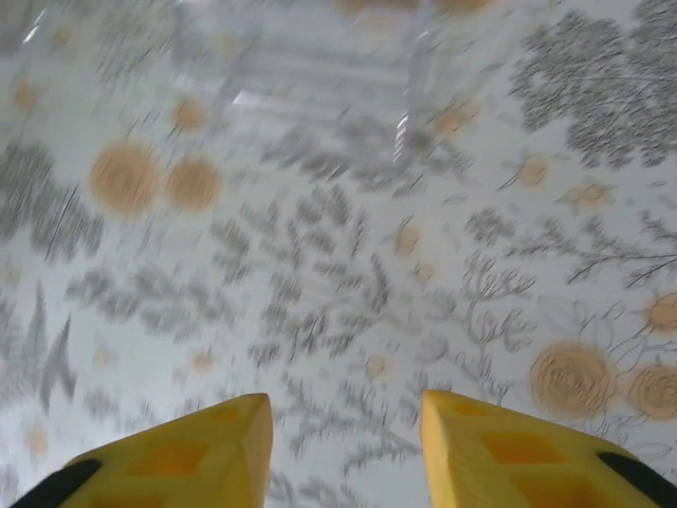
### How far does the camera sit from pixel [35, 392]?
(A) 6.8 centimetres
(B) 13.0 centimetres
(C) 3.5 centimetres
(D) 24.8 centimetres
D

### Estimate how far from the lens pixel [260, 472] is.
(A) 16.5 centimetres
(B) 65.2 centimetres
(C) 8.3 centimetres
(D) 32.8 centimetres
C

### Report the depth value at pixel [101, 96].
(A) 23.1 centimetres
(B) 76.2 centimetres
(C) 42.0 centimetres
A

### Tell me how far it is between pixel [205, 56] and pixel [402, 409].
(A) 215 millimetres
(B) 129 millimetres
A

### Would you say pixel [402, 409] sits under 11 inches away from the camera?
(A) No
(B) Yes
B

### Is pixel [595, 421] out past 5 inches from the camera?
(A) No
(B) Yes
B

